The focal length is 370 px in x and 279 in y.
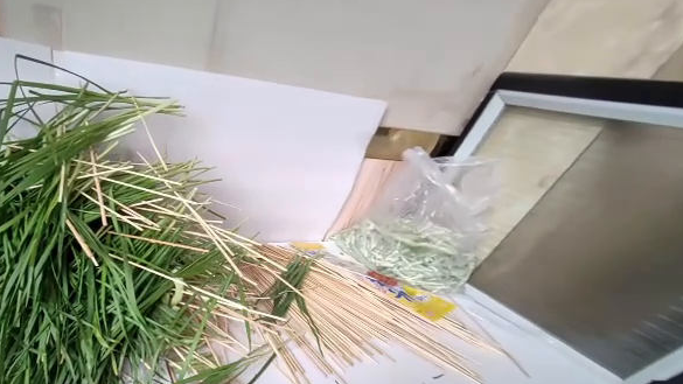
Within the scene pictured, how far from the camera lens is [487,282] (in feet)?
2.767

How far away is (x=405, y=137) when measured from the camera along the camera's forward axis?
0.990 meters

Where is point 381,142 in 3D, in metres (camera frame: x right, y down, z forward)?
(0.066, -0.119, 0.853)

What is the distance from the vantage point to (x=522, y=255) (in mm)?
842

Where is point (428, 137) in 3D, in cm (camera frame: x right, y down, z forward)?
(17.2, -14.3, 98.4)

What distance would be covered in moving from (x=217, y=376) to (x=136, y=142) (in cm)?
44.3

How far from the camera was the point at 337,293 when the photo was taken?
23.79 inches

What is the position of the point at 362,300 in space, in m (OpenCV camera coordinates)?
(0.038, 0.228, 0.602)

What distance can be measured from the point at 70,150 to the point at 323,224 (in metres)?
0.534

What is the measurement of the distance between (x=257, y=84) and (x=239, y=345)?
51.1 centimetres

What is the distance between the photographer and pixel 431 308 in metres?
0.643

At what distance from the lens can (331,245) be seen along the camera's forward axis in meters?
0.838

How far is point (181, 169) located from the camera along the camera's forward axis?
484mm

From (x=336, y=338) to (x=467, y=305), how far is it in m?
0.313

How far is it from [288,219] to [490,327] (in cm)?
42.9

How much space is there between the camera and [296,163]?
721 millimetres

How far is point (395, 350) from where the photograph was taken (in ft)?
1.639

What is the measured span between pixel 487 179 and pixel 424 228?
154mm
